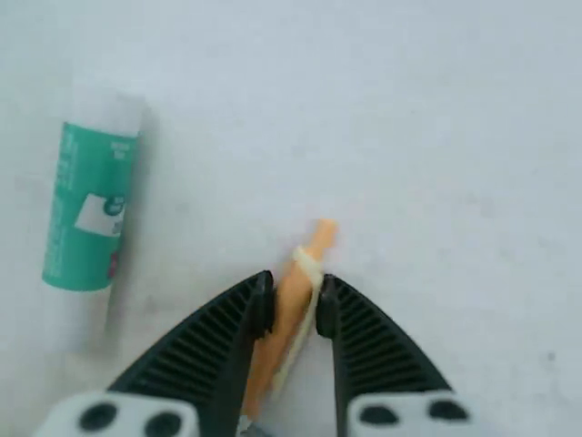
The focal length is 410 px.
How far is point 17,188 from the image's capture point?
156 millimetres

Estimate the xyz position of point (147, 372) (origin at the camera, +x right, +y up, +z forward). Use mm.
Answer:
(-32, -32, 86)

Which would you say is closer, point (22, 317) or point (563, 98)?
point (563, 98)

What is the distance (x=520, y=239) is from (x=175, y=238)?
0.116m

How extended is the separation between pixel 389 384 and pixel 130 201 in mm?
110

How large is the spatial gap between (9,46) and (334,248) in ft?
0.454

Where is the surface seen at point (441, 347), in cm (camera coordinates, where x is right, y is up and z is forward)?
(4.7, -4.3, 13.9)

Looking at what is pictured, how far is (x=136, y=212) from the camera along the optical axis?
0.490ft

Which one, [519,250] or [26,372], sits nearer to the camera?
[519,250]

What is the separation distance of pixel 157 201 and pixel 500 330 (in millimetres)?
125

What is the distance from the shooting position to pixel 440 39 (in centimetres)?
12.5

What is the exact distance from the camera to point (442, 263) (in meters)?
0.134

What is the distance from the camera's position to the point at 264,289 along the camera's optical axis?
119 mm

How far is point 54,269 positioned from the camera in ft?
0.411

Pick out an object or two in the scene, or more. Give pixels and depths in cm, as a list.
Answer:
- orange pen [296, 283]: 13.0 cm

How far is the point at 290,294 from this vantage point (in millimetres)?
129

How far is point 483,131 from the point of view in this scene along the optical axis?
0.126 meters
